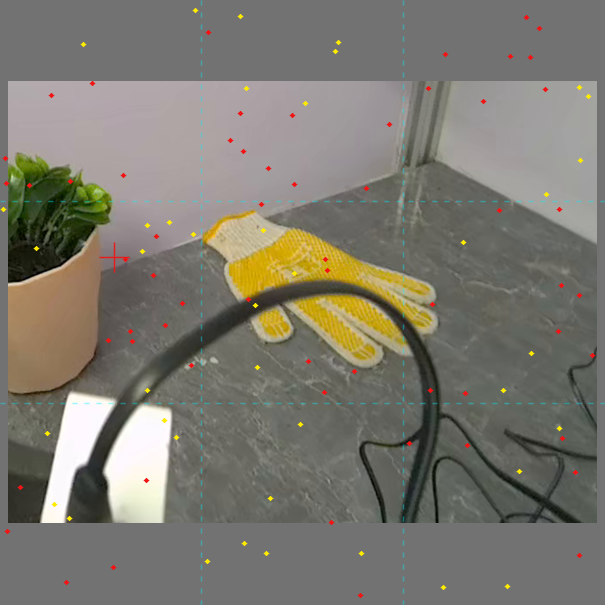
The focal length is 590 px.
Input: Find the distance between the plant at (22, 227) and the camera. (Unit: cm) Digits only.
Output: 41.0
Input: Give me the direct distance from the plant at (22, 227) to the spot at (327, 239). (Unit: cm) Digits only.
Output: 34.6
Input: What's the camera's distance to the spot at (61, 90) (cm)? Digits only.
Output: 51.4
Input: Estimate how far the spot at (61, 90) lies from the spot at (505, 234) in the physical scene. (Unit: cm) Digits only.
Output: 47.2
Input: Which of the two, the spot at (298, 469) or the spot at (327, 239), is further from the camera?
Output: spot at (327, 239)
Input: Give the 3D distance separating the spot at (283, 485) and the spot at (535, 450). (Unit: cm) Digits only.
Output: 17.7
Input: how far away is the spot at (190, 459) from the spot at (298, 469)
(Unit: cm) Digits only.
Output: 7.7
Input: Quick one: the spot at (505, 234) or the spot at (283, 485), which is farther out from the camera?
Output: spot at (505, 234)
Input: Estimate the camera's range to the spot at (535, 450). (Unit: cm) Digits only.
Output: 49.6
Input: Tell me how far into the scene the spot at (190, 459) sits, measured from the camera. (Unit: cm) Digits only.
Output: 44.5
